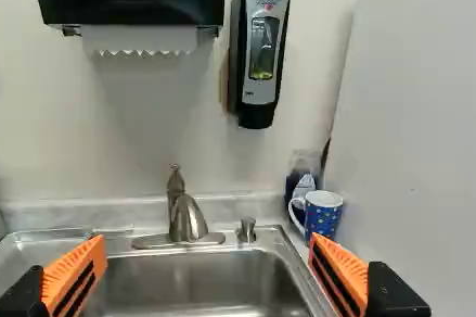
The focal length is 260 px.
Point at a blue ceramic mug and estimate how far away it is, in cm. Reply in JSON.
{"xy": [321, 204], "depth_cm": 63.7}
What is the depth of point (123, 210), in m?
0.771
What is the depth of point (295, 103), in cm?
70.1
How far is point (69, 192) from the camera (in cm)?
75.8
